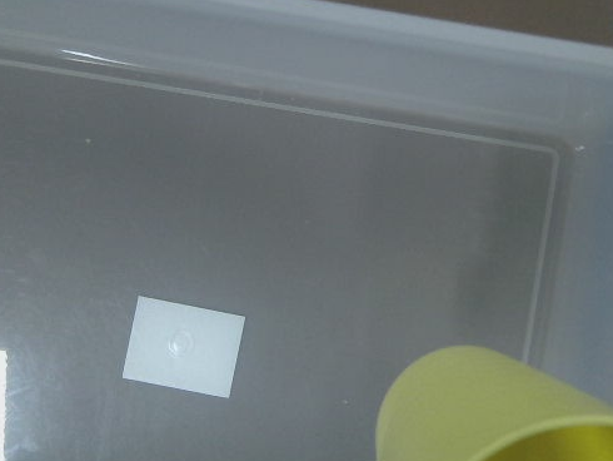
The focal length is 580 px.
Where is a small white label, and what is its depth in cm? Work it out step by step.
Position in the image: (183, 345)
Opposite edges: (131, 337), (236, 357)
Size in the image = sqrt((236 - 131)**2 + (357 - 337)**2) = 107 px
Physical size ~ 4.5 cm
Distance from the camera = focal length * physical size / size in the image = 580 * 4.5 / 107 = 24.4 cm
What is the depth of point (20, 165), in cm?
24.0
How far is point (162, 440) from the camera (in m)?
0.243
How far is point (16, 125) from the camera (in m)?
0.239
